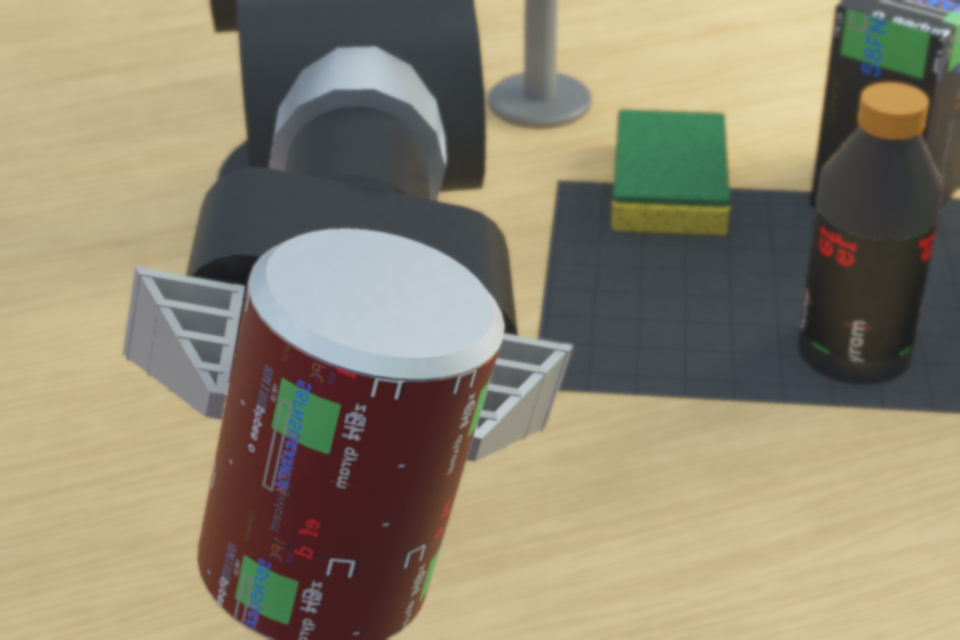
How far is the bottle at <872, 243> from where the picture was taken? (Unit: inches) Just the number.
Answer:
29.8
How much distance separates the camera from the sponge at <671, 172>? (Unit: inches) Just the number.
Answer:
36.4
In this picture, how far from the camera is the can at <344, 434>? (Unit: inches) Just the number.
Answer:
17.2
